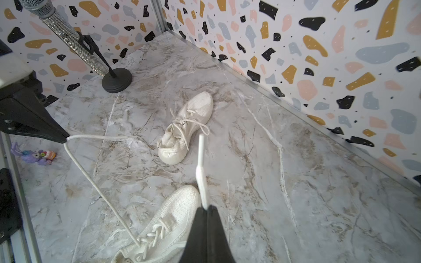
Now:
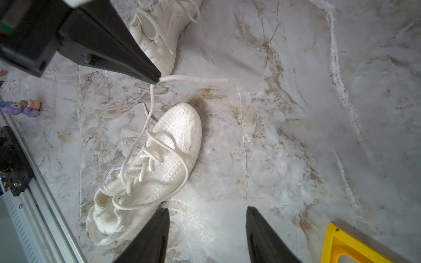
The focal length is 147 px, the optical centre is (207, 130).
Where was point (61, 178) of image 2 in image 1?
[56, 233]
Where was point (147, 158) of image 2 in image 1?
[160, 227]
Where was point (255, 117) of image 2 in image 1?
[237, 204]
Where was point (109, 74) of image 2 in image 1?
[132, 146]
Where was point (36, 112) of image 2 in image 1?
[49, 162]
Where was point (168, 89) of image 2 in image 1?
[178, 169]
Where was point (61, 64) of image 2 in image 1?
[89, 126]
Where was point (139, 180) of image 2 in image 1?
[153, 245]
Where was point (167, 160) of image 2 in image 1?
[174, 230]
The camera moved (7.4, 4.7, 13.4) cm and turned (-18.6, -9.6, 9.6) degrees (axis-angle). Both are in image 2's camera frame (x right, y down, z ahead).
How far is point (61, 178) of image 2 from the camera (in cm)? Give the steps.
In image 1: (56, 233)
Lens distortion: small, but non-square pixels can throw off triangulation
Estimated depth ~ 33.9 cm
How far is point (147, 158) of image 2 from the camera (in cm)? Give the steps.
In image 1: (160, 227)
Lens distortion: small, but non-square pixels can throw off triangulation
Estimated depth ~ 22.4 cm
